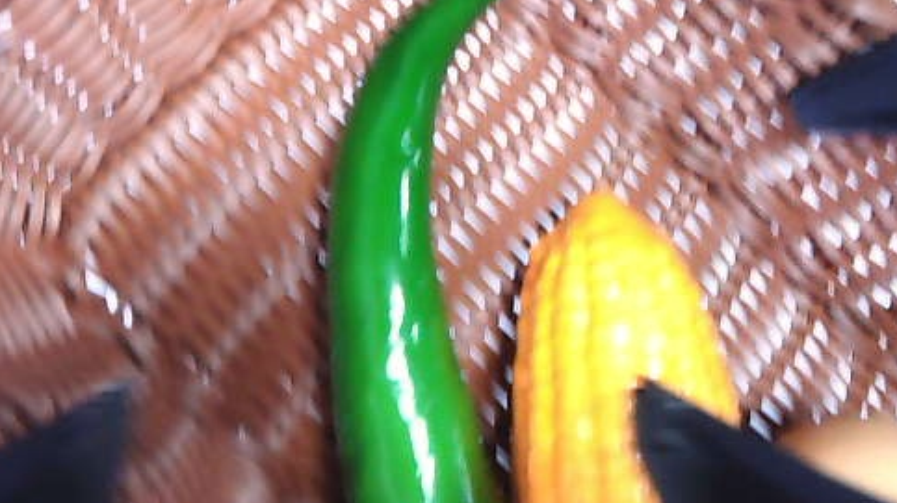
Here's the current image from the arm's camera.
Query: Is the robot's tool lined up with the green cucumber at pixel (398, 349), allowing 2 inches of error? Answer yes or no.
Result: yes
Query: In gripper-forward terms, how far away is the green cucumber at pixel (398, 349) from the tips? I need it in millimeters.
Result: 62 millimeters
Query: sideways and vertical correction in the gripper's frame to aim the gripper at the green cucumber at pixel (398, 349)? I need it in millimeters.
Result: 4 millimeters to the right; 23 millimeters down
